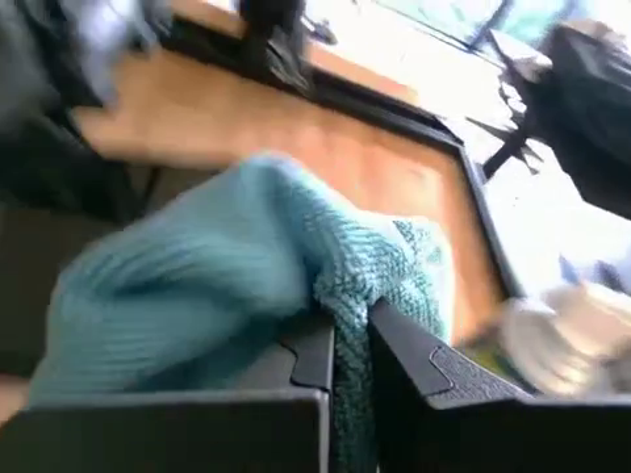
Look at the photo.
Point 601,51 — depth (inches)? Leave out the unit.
48.7
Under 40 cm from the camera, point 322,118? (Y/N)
N.
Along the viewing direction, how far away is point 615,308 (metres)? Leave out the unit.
0.233
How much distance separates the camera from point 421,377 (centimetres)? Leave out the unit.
6.3
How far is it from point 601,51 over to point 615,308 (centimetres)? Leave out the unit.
133.6
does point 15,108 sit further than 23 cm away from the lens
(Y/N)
N.
